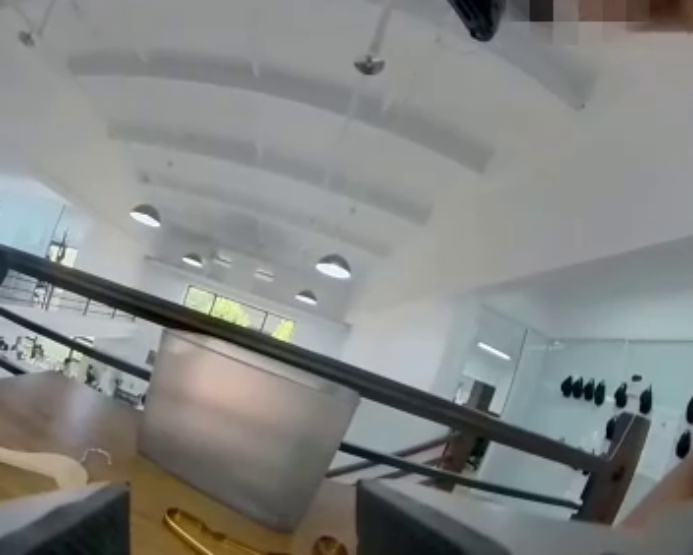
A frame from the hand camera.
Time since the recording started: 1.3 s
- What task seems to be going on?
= Possibly handling items on a wooden table; it isn't clear
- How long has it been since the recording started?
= It has been 1.3 seconds since the recording started.
- What depth would a depth sensor at the camera report for the spot at pixel (148, 85) in meters?
= 3.17
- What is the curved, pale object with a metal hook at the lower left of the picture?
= A clothes hanger
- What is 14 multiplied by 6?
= 84
- From the viewpoint of this shot, is the spot at pixel (278, 134) under 2.4 metres away? True or false?
= False
- Guess how far the spot at pixel (46, 158) is from the lens. Answer in meters.
= 2.91
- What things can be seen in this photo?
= A translucent grey bin, gold metal object, wooden hanger, dark railing, ceiling lamps, windows
- Who's farther from the camera here, the spot at pixel (14, 494) or the point located at (237, 430)?
= point located at (237, 430)
